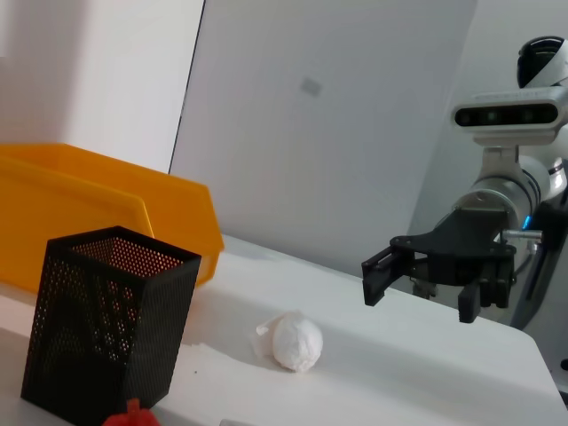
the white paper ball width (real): 4.6 cm.
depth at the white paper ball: 46.6 cm.
